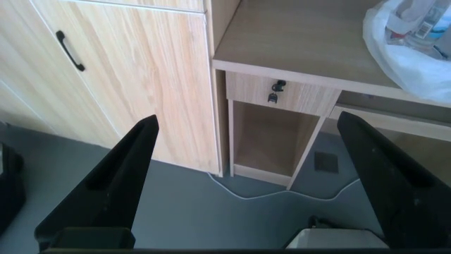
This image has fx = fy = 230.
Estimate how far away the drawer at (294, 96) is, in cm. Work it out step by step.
Real size ≈ 29.2 cm
Endpoints: (227, 85), (335, 103)
Size in pixels = √((335 - 227)² + (103 - 85)²) = 109 px
Depth = focal length · real size / size in pixels = 230 · 29.2 / 109 = 61.6 cm
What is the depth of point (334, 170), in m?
1.17
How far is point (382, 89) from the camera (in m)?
0.52
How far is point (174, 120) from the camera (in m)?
0.81
